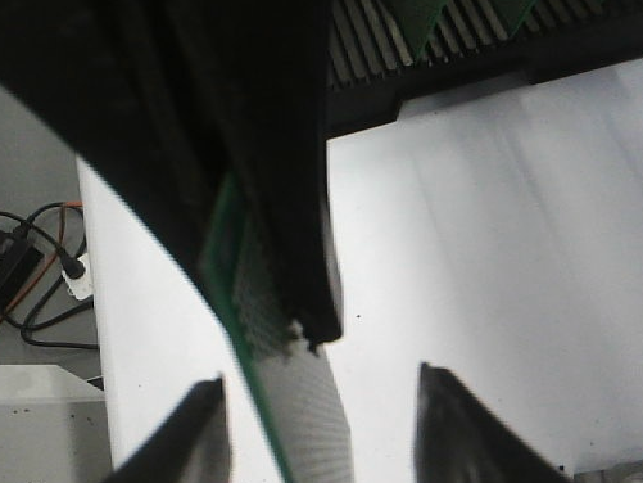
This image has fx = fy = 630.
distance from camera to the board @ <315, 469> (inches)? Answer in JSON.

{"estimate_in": 3.6}

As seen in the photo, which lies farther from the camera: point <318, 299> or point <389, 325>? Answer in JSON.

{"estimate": "point <389, 325>"}

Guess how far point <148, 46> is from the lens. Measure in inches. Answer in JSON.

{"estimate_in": 3.0}

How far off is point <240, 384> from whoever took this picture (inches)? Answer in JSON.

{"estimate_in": 13.0}

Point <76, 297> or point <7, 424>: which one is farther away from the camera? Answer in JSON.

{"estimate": "point <76, 297>"}

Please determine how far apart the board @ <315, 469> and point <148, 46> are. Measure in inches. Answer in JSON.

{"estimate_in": 2.4}

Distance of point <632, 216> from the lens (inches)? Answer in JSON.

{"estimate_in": 13.8}

